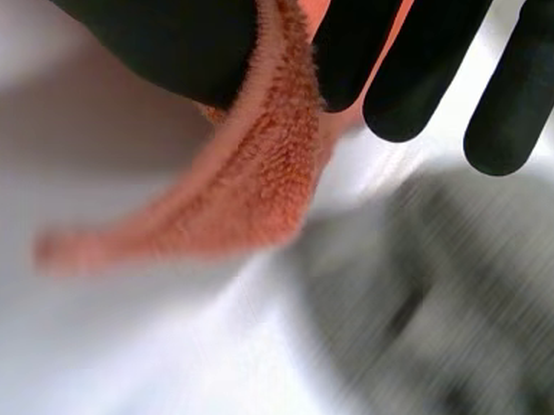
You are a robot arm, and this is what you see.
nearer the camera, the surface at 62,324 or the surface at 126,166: surface at 62,324
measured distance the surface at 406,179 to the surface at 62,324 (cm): 21.1
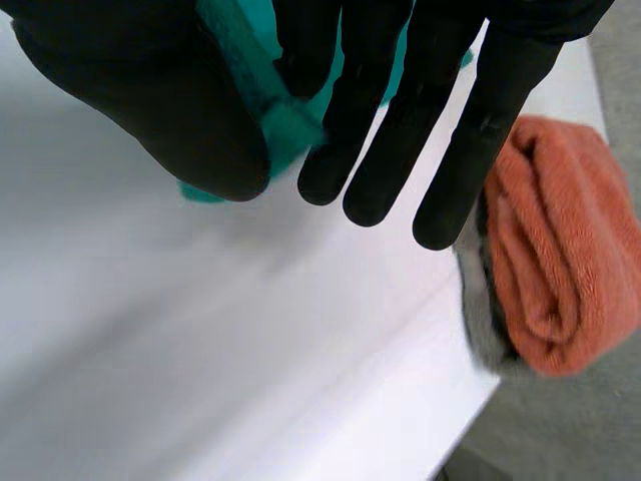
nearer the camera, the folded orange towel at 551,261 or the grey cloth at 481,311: folded orange towel
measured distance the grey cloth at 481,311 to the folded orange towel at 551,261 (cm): 7.6
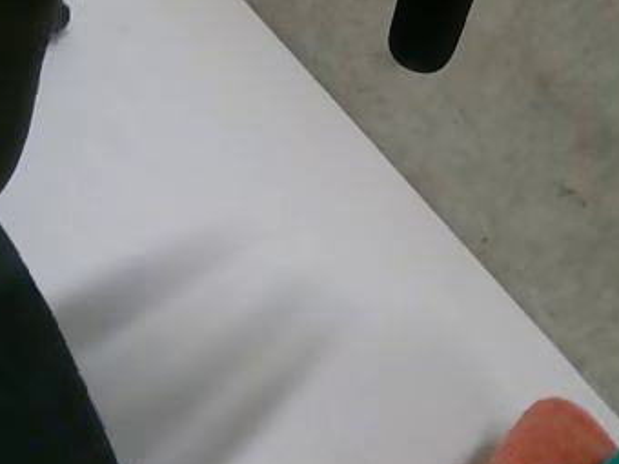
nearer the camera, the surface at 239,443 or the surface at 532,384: surface at 239,443
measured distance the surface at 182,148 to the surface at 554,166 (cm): 36.6
